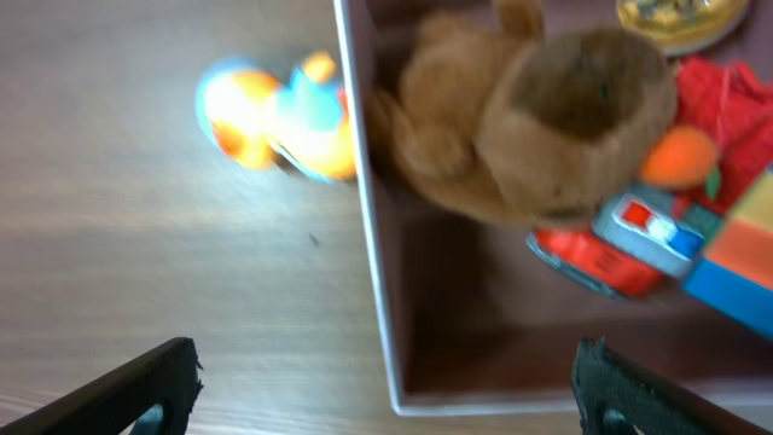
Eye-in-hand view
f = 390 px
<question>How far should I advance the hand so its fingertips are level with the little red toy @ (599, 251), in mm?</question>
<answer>76</answer>
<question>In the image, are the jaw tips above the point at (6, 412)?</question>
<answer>yes</answer>
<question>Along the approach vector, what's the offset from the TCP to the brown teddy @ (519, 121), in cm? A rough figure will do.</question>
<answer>6</answer>
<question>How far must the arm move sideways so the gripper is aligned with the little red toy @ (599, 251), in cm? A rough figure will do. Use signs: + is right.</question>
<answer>9</answer>
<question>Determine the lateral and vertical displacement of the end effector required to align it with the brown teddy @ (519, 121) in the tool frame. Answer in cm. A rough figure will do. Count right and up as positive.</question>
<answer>5, 4</answer>
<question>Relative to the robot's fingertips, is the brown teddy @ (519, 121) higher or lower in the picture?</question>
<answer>higher</answer>
